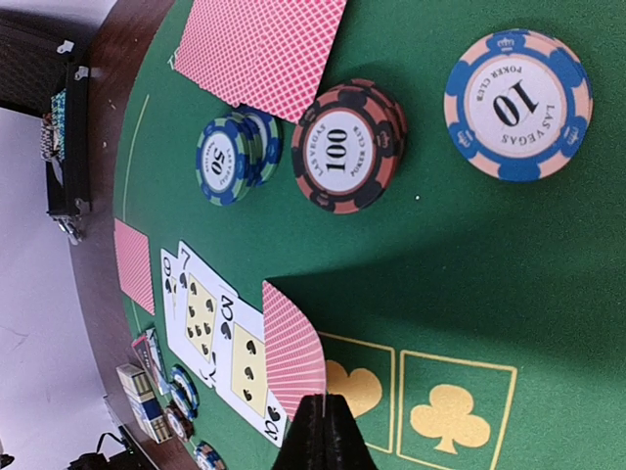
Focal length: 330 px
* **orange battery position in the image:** No orange battery in this image
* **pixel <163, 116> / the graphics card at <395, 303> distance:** Can't see any graphics card
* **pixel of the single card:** <291, 344>
